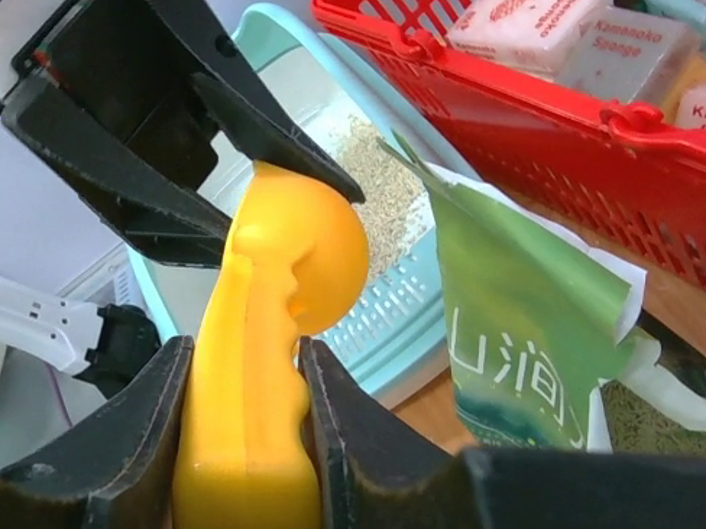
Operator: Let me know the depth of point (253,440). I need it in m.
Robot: 0.101 m
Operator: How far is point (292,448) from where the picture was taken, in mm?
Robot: 103 mm
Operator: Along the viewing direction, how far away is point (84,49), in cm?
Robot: 21.5 cm
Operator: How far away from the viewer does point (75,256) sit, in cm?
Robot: 89.9 cm
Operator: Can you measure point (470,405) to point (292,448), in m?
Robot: 0.294 m
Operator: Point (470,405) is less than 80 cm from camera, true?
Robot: yes
